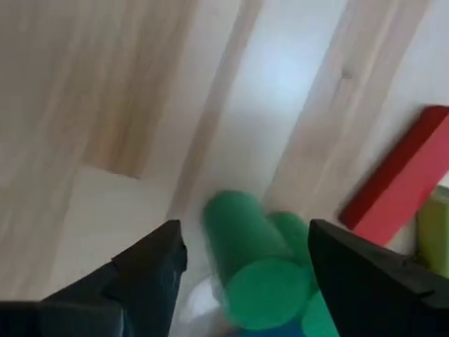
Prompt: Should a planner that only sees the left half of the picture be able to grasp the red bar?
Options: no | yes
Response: no

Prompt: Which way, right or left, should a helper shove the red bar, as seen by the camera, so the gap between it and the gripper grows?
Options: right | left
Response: right

